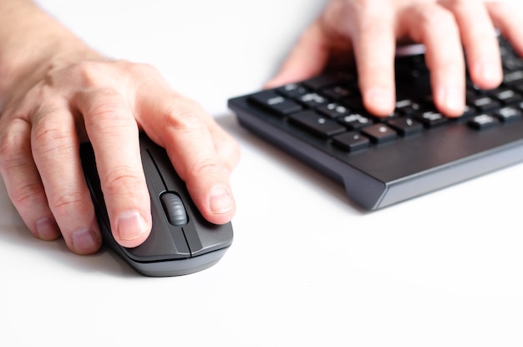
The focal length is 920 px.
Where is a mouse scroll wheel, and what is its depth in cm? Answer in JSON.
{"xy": [174, 209], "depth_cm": 40.0}
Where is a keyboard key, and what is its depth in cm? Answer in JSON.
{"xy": [317, 124], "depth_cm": 49.5}
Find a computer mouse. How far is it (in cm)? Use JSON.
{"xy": [169, 220], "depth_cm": 39.6}
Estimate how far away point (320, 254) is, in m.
0.414
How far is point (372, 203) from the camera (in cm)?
44.5
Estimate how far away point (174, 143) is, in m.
0.435
